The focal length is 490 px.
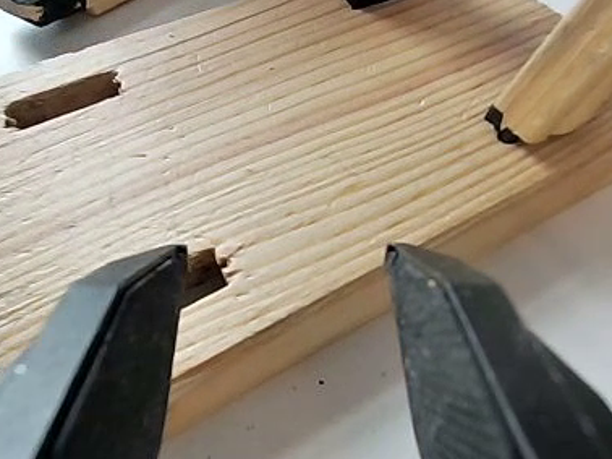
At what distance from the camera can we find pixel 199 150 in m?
0.153

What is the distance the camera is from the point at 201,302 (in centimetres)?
12.4

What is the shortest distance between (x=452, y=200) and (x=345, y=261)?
1.47 inches

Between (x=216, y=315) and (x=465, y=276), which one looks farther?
(x=216, y=315)

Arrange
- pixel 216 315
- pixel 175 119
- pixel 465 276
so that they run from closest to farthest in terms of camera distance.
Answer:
pixel 465 276 < pixel 216 315 < pixel 175 119

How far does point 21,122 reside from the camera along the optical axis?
167mm

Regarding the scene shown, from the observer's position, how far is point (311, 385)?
0.134 meters

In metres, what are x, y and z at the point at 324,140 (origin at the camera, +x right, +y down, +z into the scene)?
(0.006, -0.028, 0.155)

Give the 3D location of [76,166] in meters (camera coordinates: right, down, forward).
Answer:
(-0.069, -0.019, 0.149)

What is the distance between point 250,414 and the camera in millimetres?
131

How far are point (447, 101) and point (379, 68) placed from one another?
0.027m

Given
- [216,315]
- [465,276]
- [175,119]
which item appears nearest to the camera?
[465,276]

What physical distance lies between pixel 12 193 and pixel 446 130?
0.132 metres

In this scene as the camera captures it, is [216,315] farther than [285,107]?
No

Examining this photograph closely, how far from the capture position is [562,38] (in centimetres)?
13.1

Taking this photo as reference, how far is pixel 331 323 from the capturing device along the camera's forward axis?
133mm

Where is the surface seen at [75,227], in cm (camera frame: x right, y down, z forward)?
(-6.4, 0.0, 13.6)

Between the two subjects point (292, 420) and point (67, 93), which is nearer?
point (292, 420)

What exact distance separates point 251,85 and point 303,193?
51 mm

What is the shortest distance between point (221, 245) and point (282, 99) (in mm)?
60

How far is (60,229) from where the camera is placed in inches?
5.34

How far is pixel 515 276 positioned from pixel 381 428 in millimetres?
63

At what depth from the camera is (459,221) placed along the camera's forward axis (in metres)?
0.136
